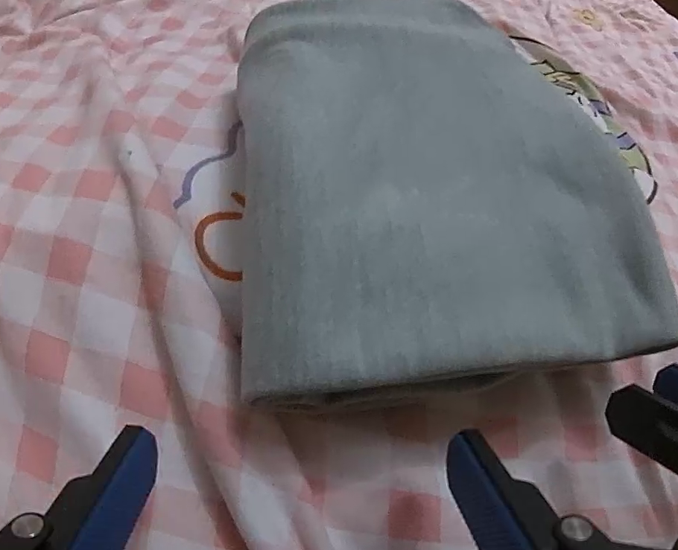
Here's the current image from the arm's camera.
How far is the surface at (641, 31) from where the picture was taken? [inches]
23.3 inches.
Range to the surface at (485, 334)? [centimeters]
12.5 centimeters.
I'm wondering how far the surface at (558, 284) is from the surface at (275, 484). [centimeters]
11.0 centimeters.
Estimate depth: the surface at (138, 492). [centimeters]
9.5 centimeters.
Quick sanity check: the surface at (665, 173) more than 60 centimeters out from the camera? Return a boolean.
False
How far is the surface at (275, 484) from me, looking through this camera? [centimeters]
12.3 centimeters.
